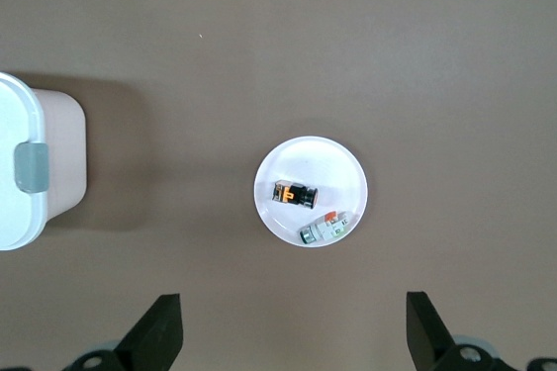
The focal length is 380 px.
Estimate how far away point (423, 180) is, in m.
0.629
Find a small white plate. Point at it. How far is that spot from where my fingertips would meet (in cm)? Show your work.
Where the fingertips would meet: at (293, 300), depth: about 16.4 cm
Small white plate: at (313, 161), depth: about 62.9 cm
Ahead = object depth - fingertip depth = 62.9 - 16.4 = 46.5 cm
Right of the fingertips: about 0.2 cm
Down from the fingertips: about -5.8 cm
Total distance = sqrt(ahead^2 + right^2 + down^2) = sqrt(46.5^2 + 0.2^2 + (-5.8)^2) = 46.9 cm
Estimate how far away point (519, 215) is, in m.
0.631
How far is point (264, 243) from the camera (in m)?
0.654
